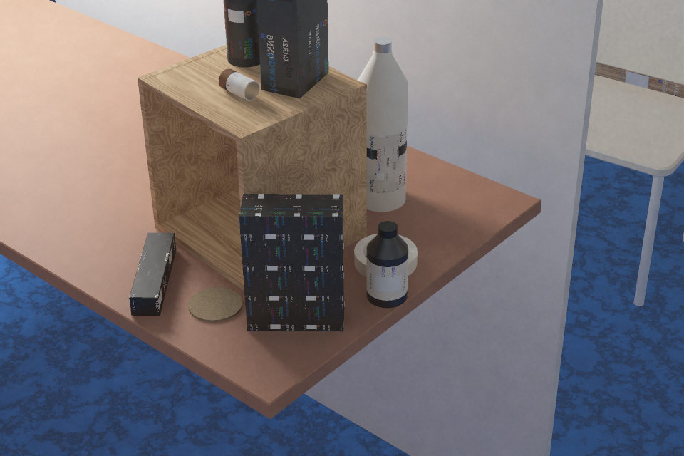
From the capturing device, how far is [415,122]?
2.441m

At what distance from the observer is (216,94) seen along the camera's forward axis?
189.2 cm

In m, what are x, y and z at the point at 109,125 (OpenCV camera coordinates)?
(-0.466, -0.206, 2.413)

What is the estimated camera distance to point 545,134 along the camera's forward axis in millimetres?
2230

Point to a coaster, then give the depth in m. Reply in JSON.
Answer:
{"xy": [215, 304], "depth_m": 1.913}

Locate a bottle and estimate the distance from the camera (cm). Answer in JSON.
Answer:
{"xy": [387, 267], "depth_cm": 186.3}

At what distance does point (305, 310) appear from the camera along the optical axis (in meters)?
1.837

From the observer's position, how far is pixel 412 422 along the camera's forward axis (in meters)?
2.884

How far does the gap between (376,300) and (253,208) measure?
0.899ft

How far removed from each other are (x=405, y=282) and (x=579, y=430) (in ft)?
4.239

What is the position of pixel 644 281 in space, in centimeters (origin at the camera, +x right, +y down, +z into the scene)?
(85.0, 15.1, 338.5)

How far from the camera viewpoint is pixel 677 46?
341.7 cm

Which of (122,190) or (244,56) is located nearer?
(244,56)

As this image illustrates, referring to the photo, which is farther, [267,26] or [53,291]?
[53,291]

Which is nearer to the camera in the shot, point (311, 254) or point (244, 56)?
point (311, 254)

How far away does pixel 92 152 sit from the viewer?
2.322 m

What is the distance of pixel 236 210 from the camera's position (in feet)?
6.970

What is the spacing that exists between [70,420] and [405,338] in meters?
0.917

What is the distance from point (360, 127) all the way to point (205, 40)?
3.069 feet
